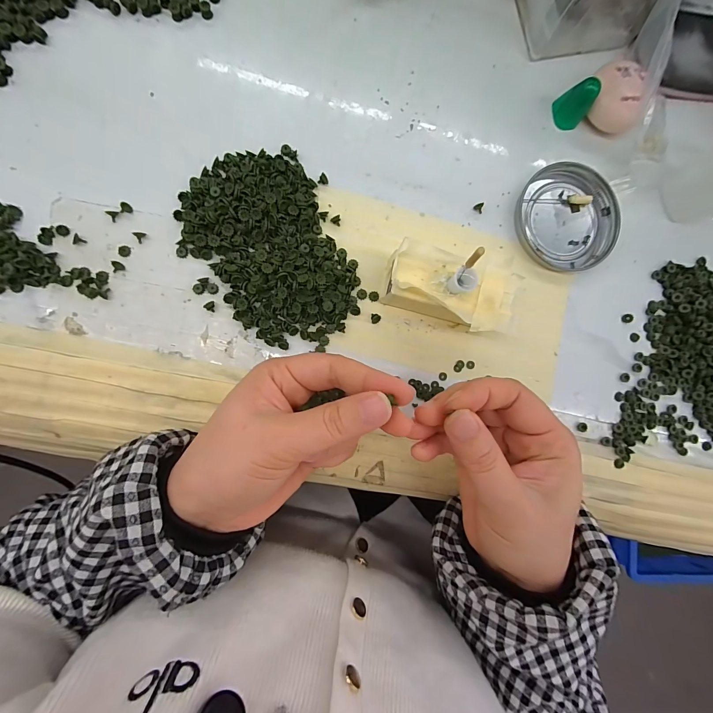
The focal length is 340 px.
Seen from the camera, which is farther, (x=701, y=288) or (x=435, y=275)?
(x=701, y=288)

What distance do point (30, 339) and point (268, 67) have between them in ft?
0.783

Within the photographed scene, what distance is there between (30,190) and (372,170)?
22.0 cm

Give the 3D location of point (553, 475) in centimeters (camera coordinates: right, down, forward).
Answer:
(10.0, 6.1, 17.2)

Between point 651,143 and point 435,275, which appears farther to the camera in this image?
point 651,143

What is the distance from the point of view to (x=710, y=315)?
0.843 feet

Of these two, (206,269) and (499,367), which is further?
(499,367)

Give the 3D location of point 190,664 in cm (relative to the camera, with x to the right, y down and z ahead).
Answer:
(-7.5, 13.9, 15.3)

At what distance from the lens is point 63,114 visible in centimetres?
21.9

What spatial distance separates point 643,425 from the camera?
260mm

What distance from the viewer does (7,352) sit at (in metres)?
0.206

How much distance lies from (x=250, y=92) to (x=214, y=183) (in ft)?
0.240

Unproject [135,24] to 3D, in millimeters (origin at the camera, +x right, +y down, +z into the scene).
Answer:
(-147, -221, 225)

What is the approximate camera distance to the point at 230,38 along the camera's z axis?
234mm

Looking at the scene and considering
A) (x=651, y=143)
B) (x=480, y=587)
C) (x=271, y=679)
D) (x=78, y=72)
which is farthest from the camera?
(x=651, y=143)

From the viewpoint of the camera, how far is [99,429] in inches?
8.22

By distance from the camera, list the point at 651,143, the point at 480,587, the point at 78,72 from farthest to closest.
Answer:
the point at 651,143
the point at 78,72
the point at 480,587

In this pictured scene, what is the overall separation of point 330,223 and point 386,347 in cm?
9.5

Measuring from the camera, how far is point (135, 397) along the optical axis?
21.0 cm

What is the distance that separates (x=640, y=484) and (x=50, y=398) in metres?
0.404

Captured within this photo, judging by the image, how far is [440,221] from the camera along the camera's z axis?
0.248m

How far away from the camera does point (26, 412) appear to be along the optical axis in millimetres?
203

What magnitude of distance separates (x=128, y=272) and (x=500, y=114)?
29.0cm
